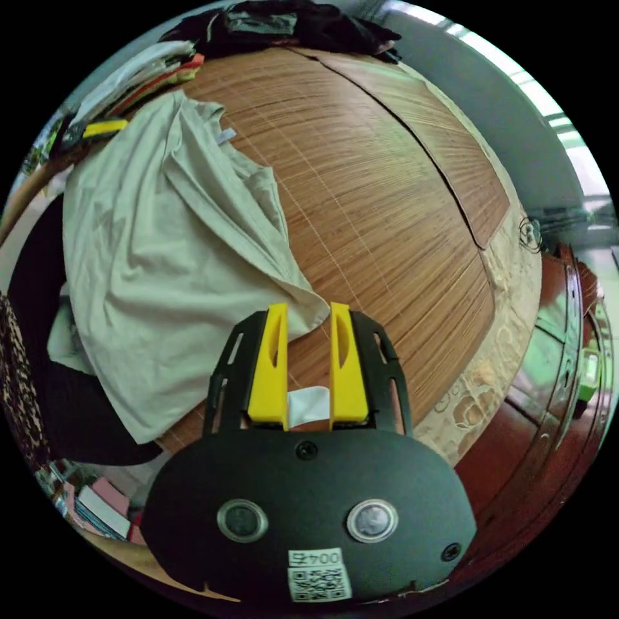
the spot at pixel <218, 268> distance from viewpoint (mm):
217
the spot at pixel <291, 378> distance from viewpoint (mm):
254
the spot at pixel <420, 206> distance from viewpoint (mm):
286
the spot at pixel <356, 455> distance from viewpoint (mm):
42
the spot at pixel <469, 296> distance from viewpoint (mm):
340
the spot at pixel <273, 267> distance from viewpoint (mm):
222
